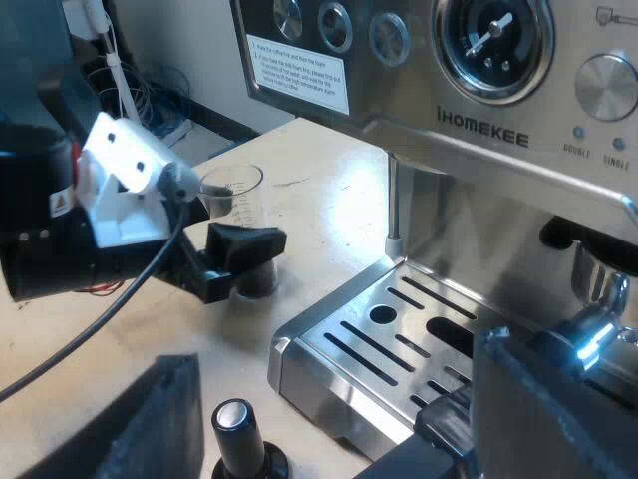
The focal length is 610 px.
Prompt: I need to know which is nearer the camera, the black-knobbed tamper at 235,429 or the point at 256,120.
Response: the black-knobbed tamper at 235,429

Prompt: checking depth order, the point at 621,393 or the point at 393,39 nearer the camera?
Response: the point at 393,39

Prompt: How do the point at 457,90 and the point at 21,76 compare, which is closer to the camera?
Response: the point at 457,90

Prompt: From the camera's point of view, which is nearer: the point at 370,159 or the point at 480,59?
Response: the point at 480,59

